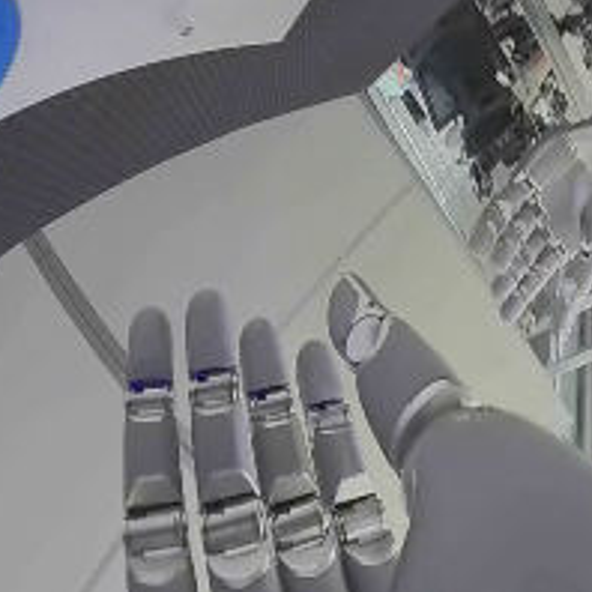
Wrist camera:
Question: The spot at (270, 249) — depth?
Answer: 1.21 metres or so.

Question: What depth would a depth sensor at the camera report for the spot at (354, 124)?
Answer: 1.33 metres.

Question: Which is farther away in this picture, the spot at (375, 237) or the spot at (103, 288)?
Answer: The spot at (375, 237) is further away.

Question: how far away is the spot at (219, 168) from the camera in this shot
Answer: Approximately 1.21 metres.

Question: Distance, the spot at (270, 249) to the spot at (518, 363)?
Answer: Close to 0.92 metres.

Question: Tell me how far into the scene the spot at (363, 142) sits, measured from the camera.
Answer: 1.32 metres, roughly.

